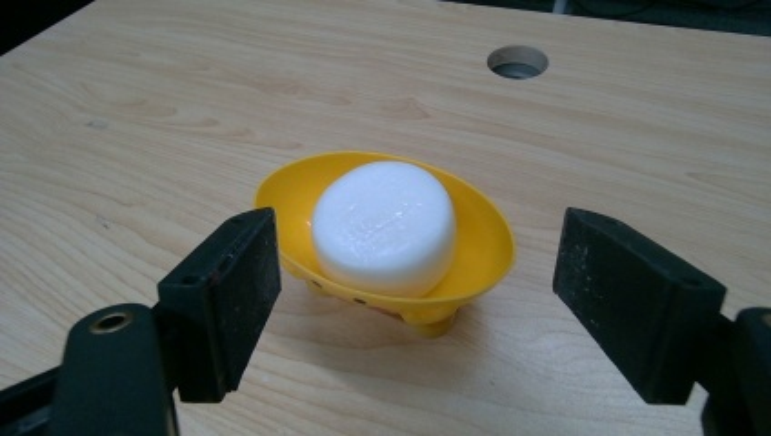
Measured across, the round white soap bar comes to 61 millimeters.
